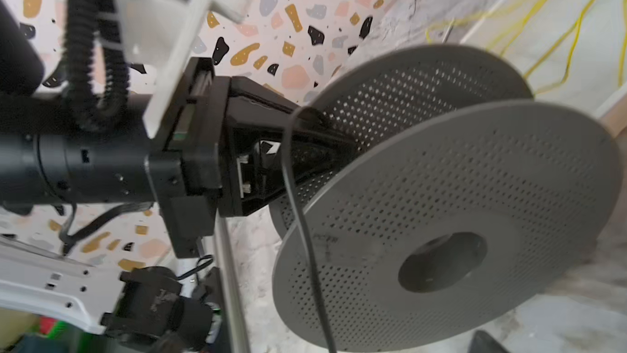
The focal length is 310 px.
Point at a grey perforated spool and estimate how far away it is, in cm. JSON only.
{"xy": [507, 171], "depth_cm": 13.9}
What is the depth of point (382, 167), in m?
0.124
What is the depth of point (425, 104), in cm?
18.5
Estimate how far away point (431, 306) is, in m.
0.204
